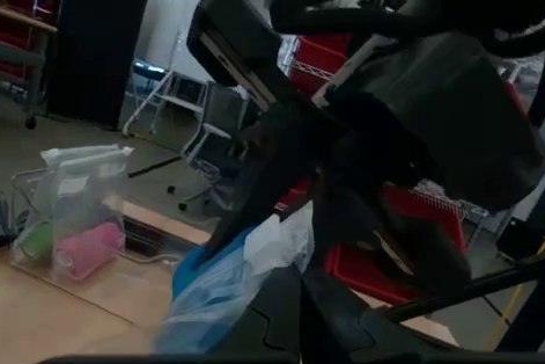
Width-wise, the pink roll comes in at 2.0 inches.
